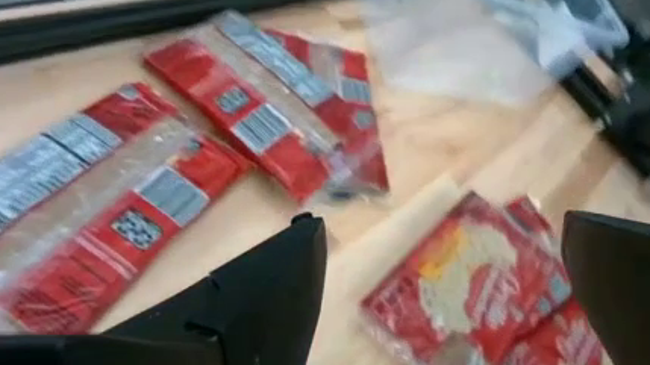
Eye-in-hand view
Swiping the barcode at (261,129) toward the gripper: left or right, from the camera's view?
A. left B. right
B
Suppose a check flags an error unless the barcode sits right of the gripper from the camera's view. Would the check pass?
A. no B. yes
A
